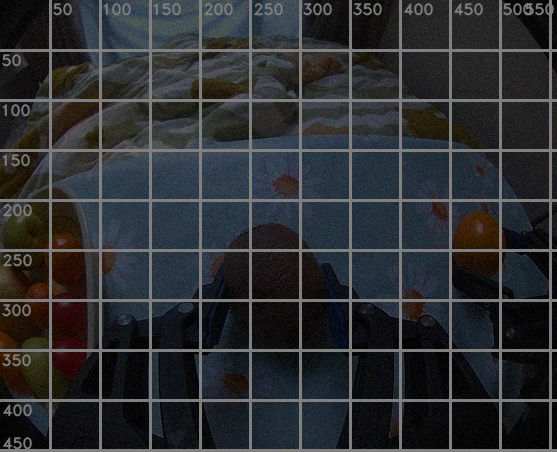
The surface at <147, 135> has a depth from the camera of 42 cm.
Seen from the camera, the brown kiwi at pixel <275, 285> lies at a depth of 9 cm.
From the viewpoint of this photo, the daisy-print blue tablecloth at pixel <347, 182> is 17 cm away.
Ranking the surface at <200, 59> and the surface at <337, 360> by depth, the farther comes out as the surface at <200, 59>.
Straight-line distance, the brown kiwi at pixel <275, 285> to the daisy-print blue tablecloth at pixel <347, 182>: 11 cm.
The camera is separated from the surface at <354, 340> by 6 cm.
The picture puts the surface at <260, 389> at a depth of 9 cm.
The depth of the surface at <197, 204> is 15 cm.
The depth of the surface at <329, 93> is 56 cm.
